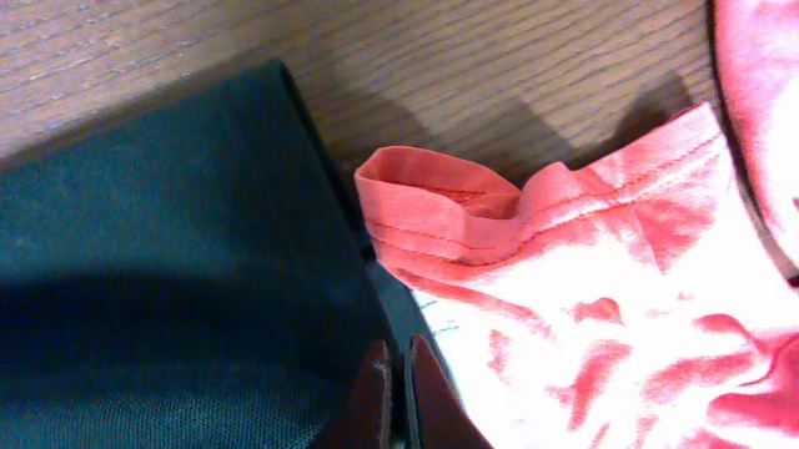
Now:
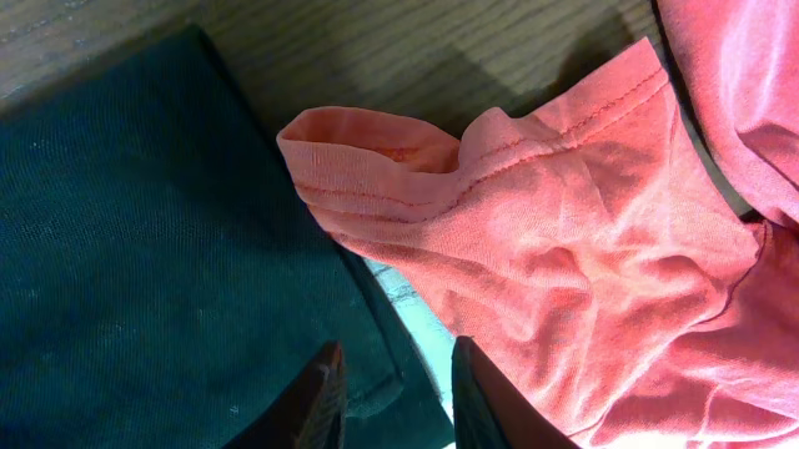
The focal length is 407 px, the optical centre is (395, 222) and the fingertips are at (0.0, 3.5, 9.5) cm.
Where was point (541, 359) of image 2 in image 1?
[578, 406]
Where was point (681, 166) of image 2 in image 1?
[732, 229]
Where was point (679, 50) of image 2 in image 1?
[738, 115]
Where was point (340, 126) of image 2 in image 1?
[408, 165]
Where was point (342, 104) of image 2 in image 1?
[411, 144]
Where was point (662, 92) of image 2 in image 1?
[719, 157]
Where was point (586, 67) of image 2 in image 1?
[643, 126]
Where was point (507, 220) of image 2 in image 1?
[563, 271]
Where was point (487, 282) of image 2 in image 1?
[535, 327]
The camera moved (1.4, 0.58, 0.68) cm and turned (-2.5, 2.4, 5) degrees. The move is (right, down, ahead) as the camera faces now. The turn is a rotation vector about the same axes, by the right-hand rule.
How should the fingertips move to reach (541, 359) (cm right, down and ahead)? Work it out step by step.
Same point in image 1: (578, 406)
Lens distortion: small
With the camera's turn undone = (578, 406) rotated by (2.5, -2.4, -5) degrees = (569, 367)
Parallax in x = 569 - 541 = 28 px
Pixels from centre = 569 - 395 = 174 px
Depth = (focal length * move right - pixels from centre * move ahead) / parallax = (407 * 1.4 - 174 * 0.68) / 28 = (569.8 - 118.32) / 28 = 451.48 / 28 = 16.1 cm
Right of the camera = (x - centre x) * depth / focal length = (541 - 395) * 16.1 / 407 = 5.8 cm
Down from the camera = (y - centre y) * depth / focal length = (359 - 222) * 16.1 / 407 = 5.4 cm
From the fingertips = (right, down, depth) - fingertips = (5.8, 5.4, 16.1) - (0.0, 3.5, 9.5) = (5.8, 1.9, 6.6) cm
Between the fingers? no
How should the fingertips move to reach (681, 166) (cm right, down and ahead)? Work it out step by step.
Same point in image 1: (732, 229)
Lens distortion: small, but there's too little parallax to triangulate reliably
Depth by eye: about 15.7 cm
Right of the camera: about 11.2 cm
Down from the camera: about -2.2 cm
From the fingertips = (right, down, depth) - fingertips = (11.2, -2.2, 15.7) - (0.0, 3.5, 9.5) = (11.2, -5.7, 6.2) cm
Between the fingers? no
